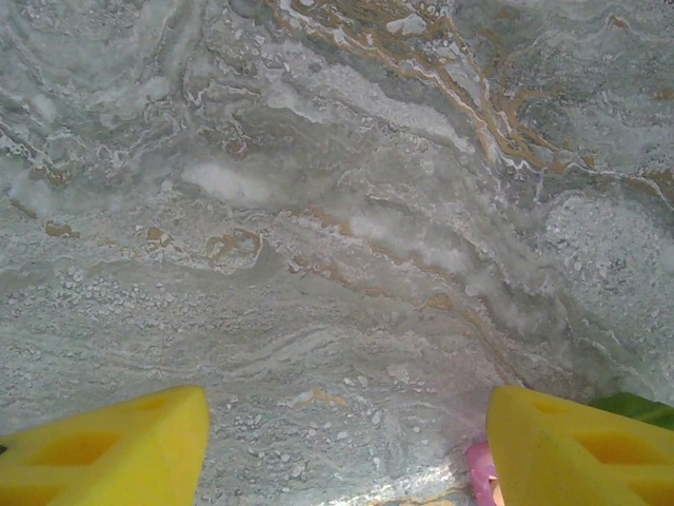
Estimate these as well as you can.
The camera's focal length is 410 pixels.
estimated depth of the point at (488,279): 0.18 m
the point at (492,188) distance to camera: 0.18 m
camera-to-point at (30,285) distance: 0.15 m
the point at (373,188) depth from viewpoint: 0.17 m
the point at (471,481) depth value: 0.18 m
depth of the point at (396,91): 0.17 m
